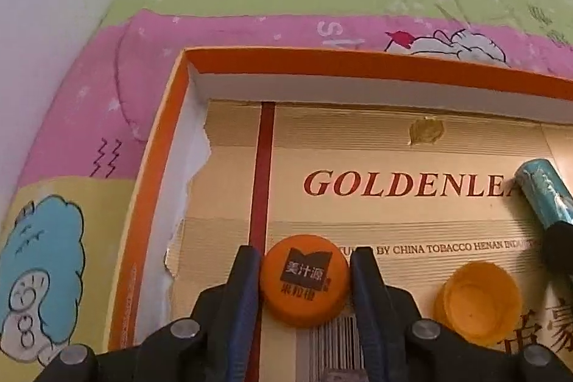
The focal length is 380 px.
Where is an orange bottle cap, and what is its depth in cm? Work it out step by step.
Position in the image: (304, 280)
Edge pixels: (305, 234), (305, 329)
Apparent size = 329 - 234 = 95 px
Physical size ≈ 3.1 cm
Depth = focal length · physical size / apparent size = 380 · 3.1 / 95 = 12.4 cm
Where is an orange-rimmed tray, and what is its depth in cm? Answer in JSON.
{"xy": [422, 66], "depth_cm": 15.6}
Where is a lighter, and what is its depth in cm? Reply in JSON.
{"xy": [553, 200], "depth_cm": 13.5}
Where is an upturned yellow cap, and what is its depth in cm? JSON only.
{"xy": [480, 292], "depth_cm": 11.3}
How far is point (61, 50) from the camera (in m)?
0.190
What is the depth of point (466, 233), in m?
0.137
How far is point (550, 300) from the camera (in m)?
0.119
